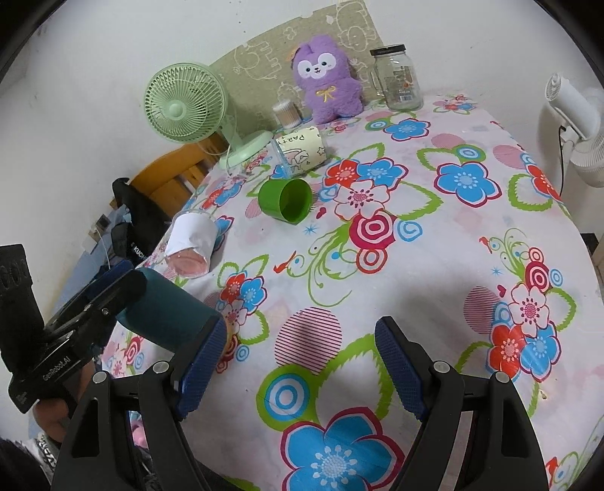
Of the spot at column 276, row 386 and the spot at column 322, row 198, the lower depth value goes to the spot at column 276, row 386.
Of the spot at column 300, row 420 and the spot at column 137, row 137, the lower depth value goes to the spot at column 300, row 420.
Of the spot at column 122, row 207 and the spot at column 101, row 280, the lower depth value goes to the spot at column 101, row 280.
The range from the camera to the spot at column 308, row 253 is 240 millimeters.
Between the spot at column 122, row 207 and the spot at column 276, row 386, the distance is 1239 millimeters.
